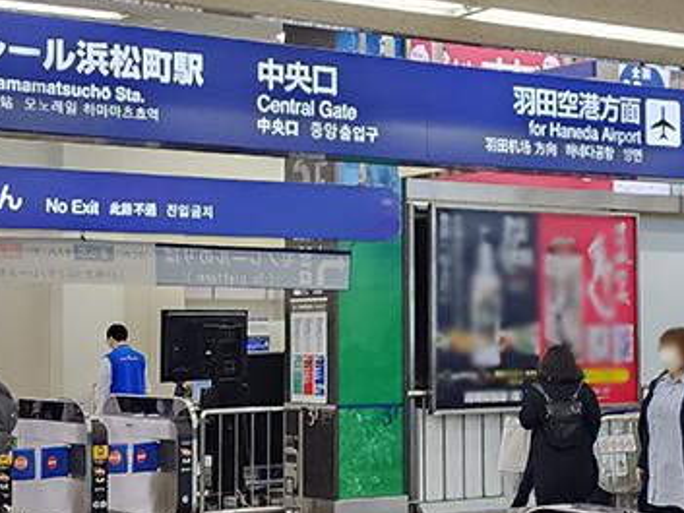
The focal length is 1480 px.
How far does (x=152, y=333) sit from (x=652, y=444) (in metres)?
12.0

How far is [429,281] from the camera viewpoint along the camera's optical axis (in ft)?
40.8

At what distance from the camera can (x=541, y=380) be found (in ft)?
22.2

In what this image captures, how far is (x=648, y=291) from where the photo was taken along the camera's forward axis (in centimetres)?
1418

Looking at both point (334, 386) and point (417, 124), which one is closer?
point (417, 124)

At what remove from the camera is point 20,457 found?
434 inches

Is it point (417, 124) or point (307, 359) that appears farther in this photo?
point (307, 359)

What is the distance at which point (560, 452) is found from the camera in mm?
6751

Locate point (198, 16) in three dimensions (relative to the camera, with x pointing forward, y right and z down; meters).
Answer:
(14.14, -1.31, -2.22)

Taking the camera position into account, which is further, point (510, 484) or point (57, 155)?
point (57, 155)

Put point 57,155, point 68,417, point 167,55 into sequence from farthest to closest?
point 57,155
point 68,417
point 167,55

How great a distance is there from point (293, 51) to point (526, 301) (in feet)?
24.8

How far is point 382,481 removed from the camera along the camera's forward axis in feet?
39.5

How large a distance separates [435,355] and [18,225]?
6.12 meters

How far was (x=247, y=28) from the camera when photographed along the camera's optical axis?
14802mm

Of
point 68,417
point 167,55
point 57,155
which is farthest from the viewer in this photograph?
point 57,155

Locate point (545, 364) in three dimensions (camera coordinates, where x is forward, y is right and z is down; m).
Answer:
(6.79, 0.94, 0.50)

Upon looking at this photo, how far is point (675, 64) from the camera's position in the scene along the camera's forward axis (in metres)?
6.10

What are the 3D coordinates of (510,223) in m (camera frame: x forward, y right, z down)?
(12.77, 1.46, -0.28)

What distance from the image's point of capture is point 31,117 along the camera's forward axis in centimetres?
510

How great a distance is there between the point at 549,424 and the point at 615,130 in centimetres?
137

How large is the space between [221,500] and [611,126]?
653 centimetres

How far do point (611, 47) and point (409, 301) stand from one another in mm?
6874
